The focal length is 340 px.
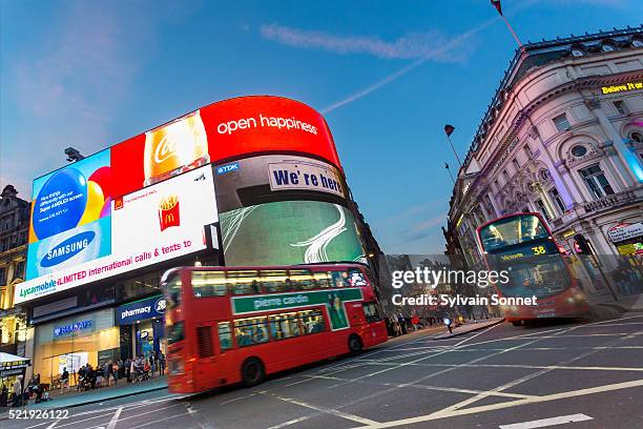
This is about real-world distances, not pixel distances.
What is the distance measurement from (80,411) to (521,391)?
1700 centimetres

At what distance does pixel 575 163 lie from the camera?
3027cm

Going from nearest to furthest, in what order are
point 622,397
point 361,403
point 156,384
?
point 622,397 → point 361,403 → point 156,384

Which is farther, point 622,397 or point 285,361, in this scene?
point 285,361

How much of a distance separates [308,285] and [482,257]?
340 inches

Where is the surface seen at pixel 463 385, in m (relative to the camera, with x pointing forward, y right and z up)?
(6.64, 2.80, -3.36)

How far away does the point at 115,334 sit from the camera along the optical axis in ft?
94.7

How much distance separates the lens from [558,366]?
6855 millimetres

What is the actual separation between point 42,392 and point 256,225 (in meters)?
19.6

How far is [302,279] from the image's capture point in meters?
15.1

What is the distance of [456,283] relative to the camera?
27391 mm

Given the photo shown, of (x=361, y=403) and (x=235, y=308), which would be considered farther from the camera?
(x=235, y=308)

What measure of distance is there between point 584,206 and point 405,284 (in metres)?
17.2

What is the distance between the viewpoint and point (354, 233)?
1359 inches

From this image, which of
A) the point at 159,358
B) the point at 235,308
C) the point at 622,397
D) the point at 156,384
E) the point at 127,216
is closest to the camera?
the point at 622,397

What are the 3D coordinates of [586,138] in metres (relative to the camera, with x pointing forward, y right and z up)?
(30.41, 23.92, 6.87)

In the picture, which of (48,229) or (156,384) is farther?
(48,229)

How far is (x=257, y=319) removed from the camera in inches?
511

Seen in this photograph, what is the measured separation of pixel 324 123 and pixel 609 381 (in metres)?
38.8

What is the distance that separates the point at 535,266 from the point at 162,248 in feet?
88.8

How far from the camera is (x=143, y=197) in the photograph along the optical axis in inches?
1257

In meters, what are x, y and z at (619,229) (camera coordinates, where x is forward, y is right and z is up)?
(26.97, 23.82, -1.22)

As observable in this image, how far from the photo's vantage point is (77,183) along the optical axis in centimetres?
3578
